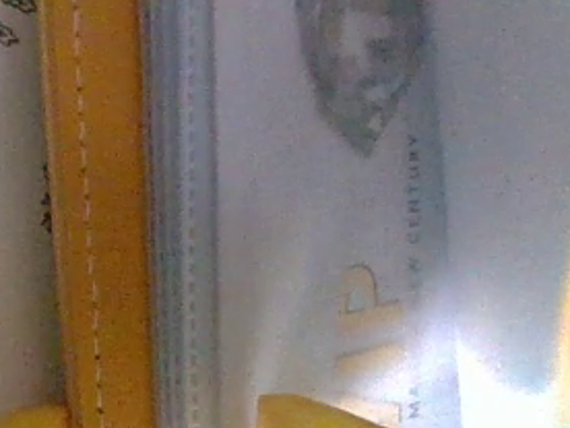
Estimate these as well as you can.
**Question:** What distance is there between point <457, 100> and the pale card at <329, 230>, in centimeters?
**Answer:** 2.9 centimeters

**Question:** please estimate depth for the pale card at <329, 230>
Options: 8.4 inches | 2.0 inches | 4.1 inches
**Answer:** 4.1 inches

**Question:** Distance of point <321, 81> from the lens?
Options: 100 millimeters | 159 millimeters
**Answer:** 100 millimeters

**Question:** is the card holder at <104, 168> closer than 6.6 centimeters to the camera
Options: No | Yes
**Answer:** No

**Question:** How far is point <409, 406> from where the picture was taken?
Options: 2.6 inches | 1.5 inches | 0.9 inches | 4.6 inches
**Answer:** 4.6 inches

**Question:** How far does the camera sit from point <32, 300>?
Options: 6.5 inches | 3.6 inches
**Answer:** 3.6 inches

